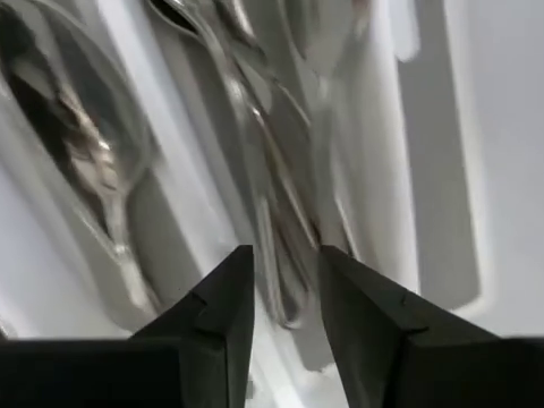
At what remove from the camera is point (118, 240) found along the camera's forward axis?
12.5 centimetres

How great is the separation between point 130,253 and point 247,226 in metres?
0.042

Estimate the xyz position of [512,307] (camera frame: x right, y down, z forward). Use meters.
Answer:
(0.107, 0.046, 0.169)

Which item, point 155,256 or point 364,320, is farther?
point 155,256

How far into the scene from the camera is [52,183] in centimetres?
11.4

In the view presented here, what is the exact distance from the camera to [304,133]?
12.1 centimetres

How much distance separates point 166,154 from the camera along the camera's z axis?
0.118m

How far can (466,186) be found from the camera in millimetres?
159

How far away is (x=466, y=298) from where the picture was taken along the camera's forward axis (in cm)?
17.9

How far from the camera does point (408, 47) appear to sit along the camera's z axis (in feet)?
0.441

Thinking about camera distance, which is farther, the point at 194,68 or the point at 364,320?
the point at 194,68

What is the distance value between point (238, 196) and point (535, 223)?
0.371 ft

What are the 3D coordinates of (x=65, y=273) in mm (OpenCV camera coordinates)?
(-73, 25, 126)

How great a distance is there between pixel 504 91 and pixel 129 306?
15.4 cm

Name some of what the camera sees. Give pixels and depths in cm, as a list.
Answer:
- silverware handles (275,204): 12.9 cm

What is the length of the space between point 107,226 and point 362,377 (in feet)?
0.301

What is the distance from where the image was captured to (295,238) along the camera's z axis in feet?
0.439

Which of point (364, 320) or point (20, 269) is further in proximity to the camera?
point (20, 269)
